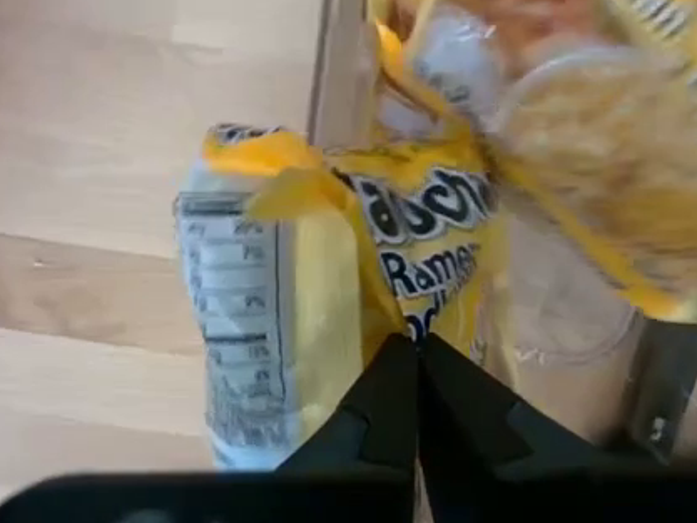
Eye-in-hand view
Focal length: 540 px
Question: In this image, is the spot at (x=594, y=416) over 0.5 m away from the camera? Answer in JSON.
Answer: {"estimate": false}

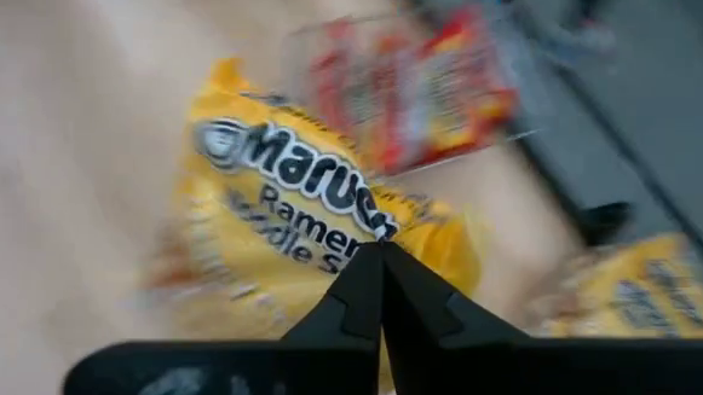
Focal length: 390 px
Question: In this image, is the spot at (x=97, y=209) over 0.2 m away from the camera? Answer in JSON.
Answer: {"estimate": true}

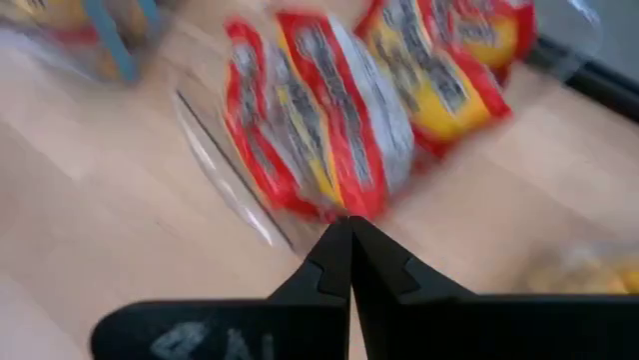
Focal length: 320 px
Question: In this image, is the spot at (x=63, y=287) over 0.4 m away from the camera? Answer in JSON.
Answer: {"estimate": false}

